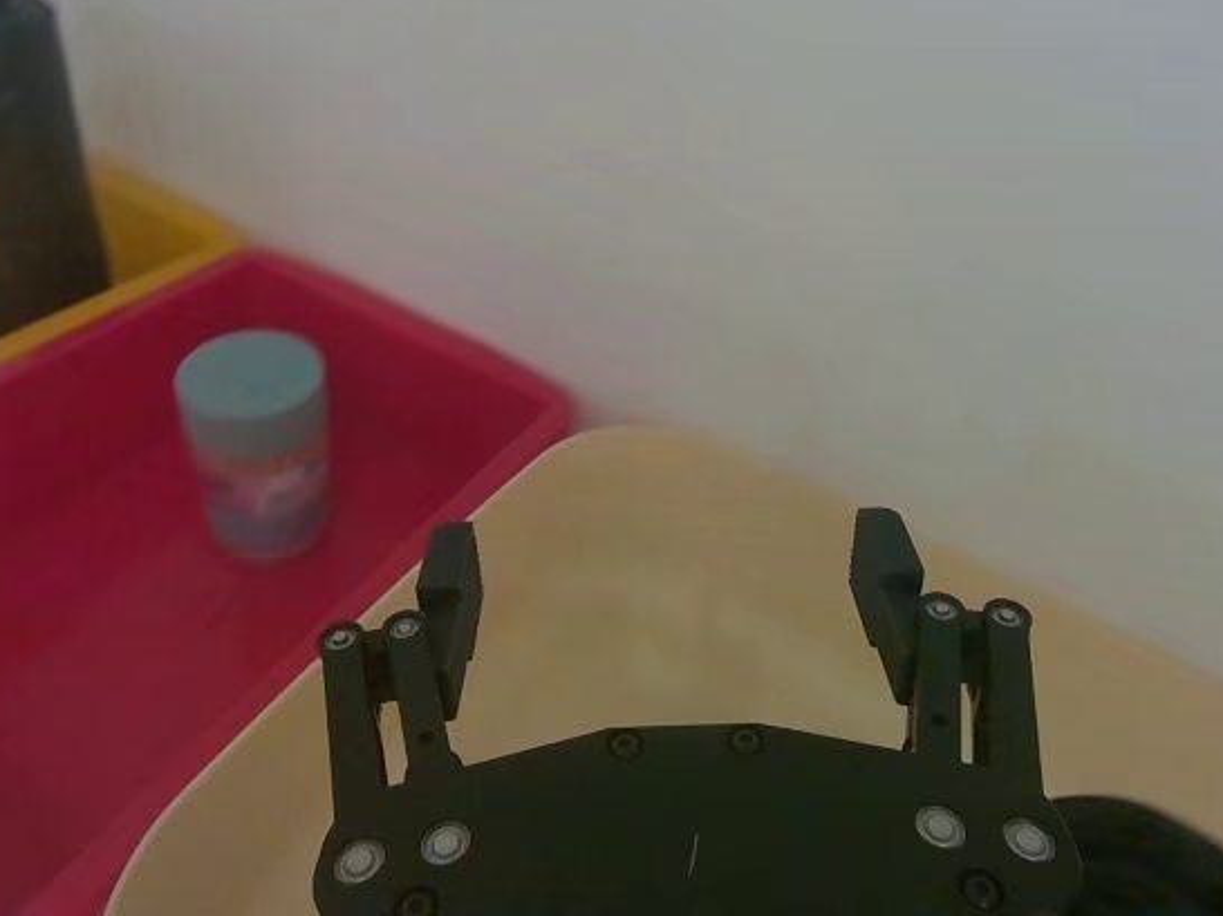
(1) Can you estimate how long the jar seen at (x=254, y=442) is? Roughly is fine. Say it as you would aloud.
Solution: nine centimetres
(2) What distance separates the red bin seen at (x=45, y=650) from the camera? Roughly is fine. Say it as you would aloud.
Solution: thirty centimetres
